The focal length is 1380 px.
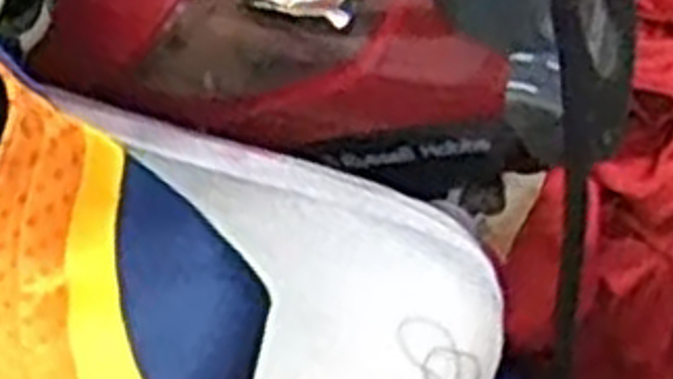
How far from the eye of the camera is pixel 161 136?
1.740 ft

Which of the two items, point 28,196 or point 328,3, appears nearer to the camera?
point 28,196

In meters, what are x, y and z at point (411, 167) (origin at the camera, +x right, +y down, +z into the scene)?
(0.029, -0.008, 0.527)

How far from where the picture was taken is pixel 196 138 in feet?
1.743

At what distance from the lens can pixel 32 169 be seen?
0.295 metres

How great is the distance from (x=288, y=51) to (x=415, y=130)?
6.9 centimetres

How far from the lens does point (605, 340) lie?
86.4cm

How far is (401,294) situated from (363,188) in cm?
5.3

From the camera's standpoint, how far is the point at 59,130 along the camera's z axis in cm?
30.2

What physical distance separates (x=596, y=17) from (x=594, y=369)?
0.394 meters

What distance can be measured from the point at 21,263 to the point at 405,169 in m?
0.260

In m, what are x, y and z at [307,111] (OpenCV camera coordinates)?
(-0.011, -0.030, 0.532)

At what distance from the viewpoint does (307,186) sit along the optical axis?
503 mm

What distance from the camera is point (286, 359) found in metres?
0.441

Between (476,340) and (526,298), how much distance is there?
375 millimetres

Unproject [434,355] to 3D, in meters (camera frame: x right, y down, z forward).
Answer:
(0.032, 0.055, 0.458)

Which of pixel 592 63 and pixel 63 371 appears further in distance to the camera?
pixel 592 63

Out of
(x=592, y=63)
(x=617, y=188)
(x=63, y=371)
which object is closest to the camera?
(x=63, y=371)

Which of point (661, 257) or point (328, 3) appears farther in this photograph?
point (661, 257)

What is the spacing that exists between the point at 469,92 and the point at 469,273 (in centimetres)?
6.8

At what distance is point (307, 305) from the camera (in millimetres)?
457

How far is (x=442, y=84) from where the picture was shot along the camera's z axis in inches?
20.55

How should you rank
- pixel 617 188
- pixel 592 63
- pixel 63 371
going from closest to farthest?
1. pixel 63 371
2. pixel 592 63
3. pixel 617 188
